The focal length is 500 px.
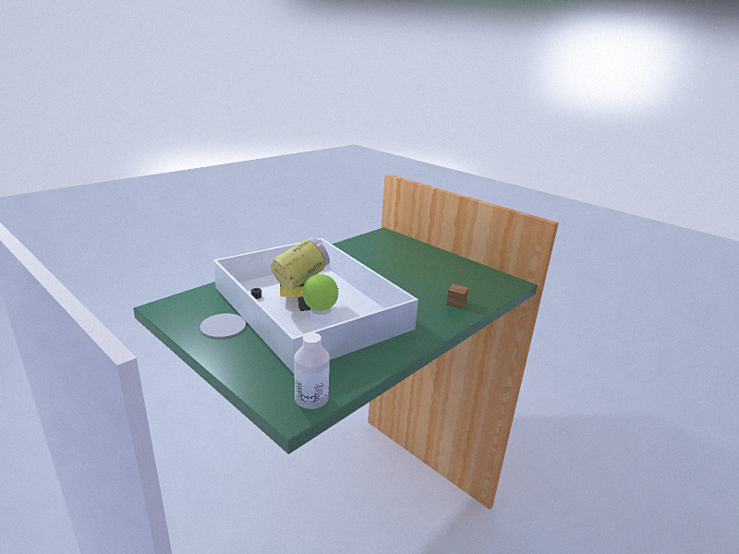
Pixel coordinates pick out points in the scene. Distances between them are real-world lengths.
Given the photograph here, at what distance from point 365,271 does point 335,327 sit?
276mm

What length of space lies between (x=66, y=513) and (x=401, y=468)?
1.118 m

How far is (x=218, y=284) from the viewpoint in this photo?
1.199 metres

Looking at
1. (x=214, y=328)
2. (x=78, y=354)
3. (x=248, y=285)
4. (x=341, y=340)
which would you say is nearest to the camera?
(x=78, y=354)

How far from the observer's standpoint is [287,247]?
1294 mm

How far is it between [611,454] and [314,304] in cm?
154.4

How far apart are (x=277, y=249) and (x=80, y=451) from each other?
2.061 ft

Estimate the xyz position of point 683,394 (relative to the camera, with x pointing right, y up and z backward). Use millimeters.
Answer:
(1467, -551, -2336)

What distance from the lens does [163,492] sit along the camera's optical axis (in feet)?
5.565

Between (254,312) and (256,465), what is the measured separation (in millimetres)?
1013

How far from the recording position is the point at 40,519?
158.2 centimetres

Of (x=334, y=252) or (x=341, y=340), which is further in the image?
(x=334, y=252)

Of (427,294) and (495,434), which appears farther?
(495,434)

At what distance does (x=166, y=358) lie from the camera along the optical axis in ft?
7.781

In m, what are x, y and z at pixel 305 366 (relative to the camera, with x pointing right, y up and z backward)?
(-0.105, -0.145, -0.813)

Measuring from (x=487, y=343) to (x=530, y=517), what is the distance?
662mm

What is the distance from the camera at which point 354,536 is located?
158.6 cm

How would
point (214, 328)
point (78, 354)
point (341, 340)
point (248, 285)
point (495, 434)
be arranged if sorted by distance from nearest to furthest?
point (78, 354) → point (341, 340) → point (214, 328) → point (248, 285) → point (495, 434)

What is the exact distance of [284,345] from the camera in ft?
3.095

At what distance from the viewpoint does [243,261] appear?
123.3 centimetres

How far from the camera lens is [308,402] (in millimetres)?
844

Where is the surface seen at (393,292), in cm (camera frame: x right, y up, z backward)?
(5.3, -3.4, -112.7)
